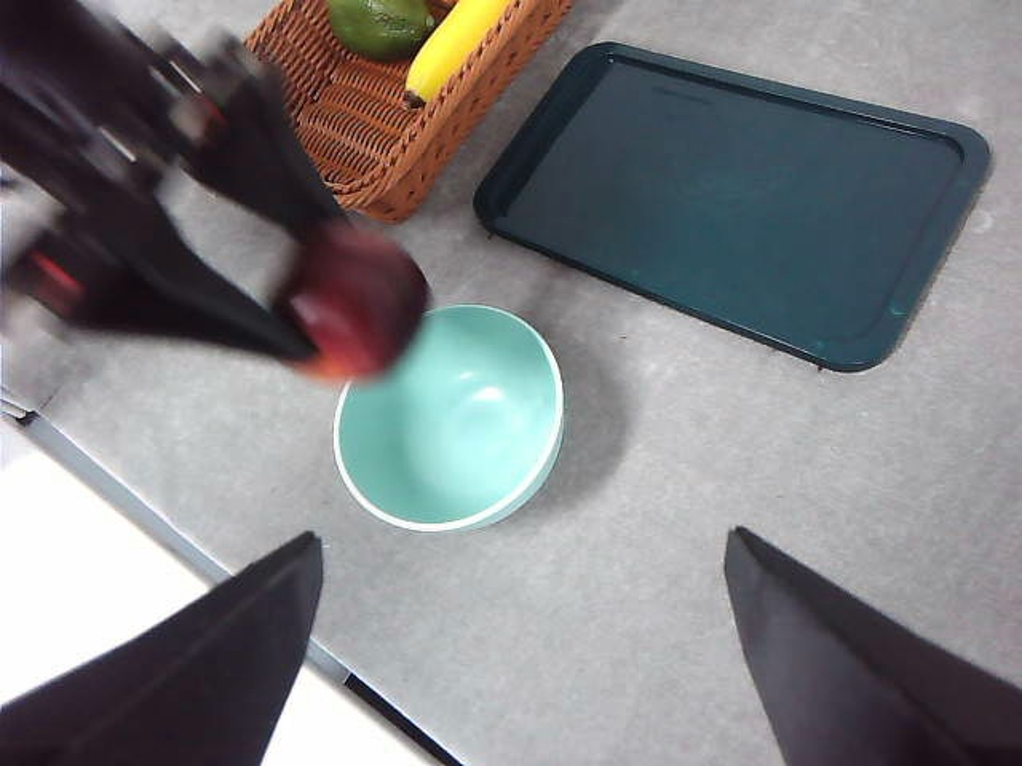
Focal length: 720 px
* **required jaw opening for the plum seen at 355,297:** 1.7in
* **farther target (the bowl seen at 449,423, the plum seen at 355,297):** The bowl
